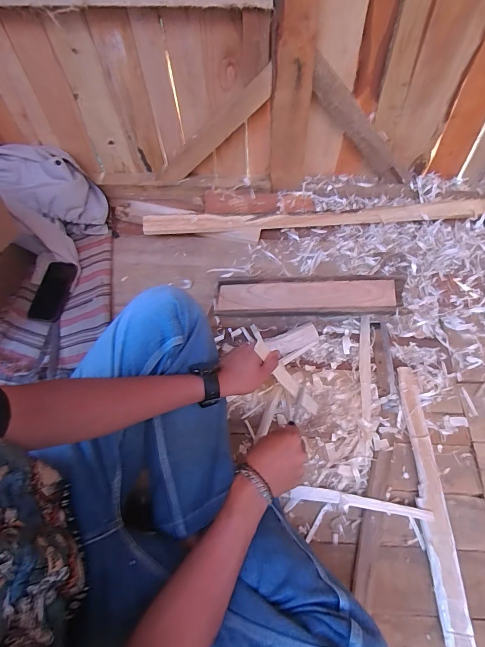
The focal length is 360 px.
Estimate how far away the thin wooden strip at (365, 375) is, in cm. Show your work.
Edge pixels: (364, 315), (365, 421)
Physical size ≈ 22.4 cm
Size in pixels = √((365 − 364)² + (421 − 315)²) = 106 px
Distance = focal length × physical size / size in pixels = 360 × 22.4 / 106 = 76.1 cm
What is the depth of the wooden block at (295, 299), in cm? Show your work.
Edge pixels: (215, 299), (396, 297)
Physical size ≈ 41.0 cm
Size in pixels = √((396 − 215)² + (299 − 297)²) = 181 px
Distance = focal length × physical size / size in pixels = 360 × 41.0 / 181 = 81.5 cm
